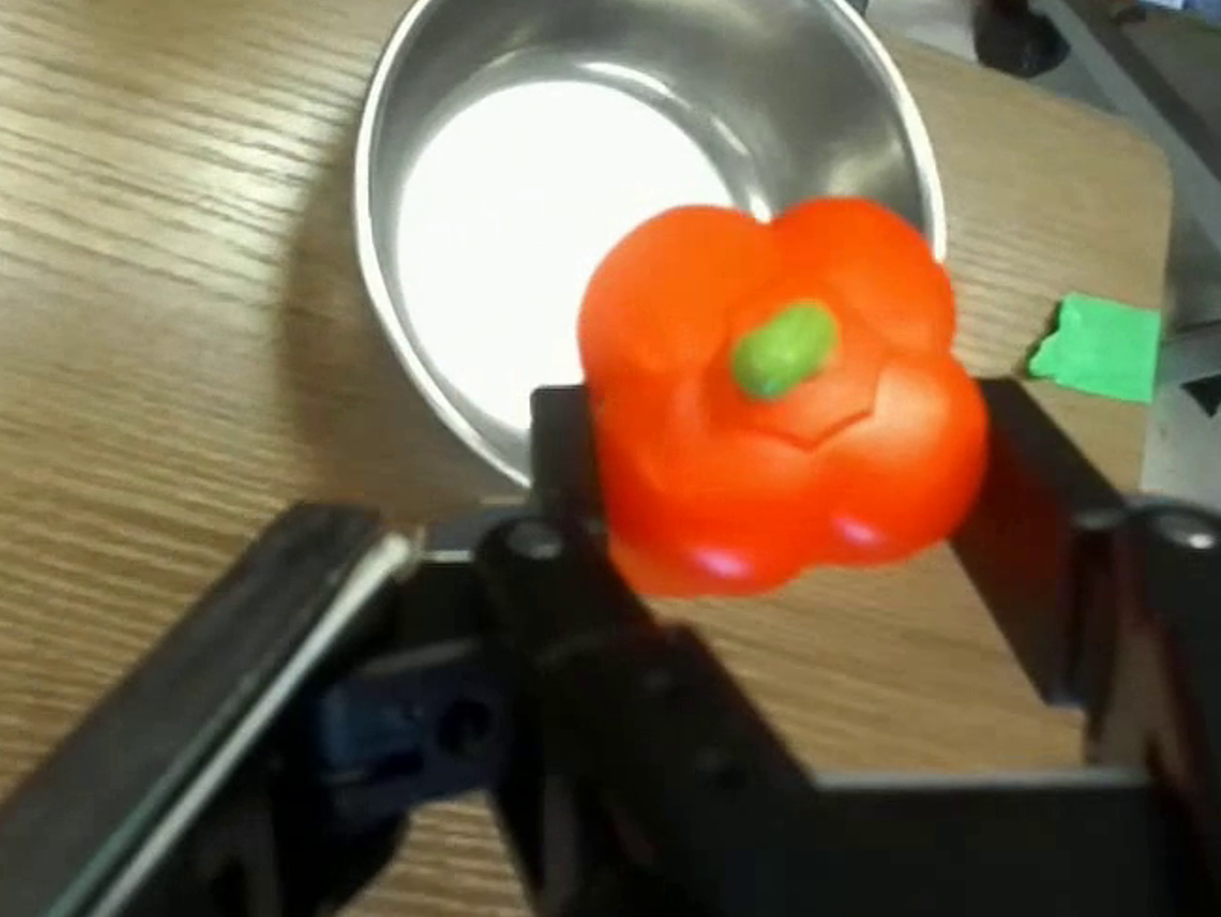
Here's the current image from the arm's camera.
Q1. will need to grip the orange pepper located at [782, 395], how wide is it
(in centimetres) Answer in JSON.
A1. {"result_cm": 4.2}

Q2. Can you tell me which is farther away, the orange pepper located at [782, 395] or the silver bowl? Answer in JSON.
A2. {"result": "silver bowl"}

